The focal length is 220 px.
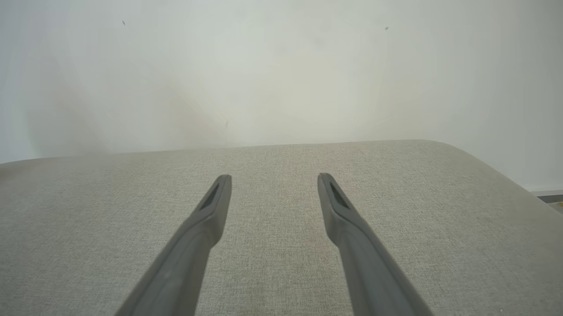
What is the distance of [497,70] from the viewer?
0.49 m

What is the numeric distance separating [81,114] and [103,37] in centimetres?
21.6

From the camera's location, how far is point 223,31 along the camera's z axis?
463 millimetres

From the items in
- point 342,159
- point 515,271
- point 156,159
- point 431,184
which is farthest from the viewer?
point 156,159

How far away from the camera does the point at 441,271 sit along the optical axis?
0.18 metres

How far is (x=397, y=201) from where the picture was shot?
0.26 meters

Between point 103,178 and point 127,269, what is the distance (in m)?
0.21

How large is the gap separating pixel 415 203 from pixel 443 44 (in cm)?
43.8

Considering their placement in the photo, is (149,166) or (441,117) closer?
(149,166)

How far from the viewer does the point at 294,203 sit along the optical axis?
25.6 centimetres

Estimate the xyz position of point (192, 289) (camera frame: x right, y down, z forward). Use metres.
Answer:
(-0.028, 0.036, 0.066)

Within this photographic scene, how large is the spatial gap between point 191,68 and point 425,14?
52.6 centimetres

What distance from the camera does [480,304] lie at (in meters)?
0.16

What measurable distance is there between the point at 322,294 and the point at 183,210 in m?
0.18

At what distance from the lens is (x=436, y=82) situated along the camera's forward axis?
50.4 centimetres

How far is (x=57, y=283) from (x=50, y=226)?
0.10m

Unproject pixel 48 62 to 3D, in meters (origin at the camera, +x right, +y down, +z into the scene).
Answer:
(-0.571, -0.273, 0.493)

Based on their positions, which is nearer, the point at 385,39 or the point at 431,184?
the point at 431,184

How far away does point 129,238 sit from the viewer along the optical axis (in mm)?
221

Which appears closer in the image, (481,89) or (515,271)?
(515,271)

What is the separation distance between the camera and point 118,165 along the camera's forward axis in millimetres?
369

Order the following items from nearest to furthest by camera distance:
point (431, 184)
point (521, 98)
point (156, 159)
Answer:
1. point (431, 184)
2. point (156, 159)
3. point (521, 98)

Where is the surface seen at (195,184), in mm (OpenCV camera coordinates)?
(-121, 14, 299)
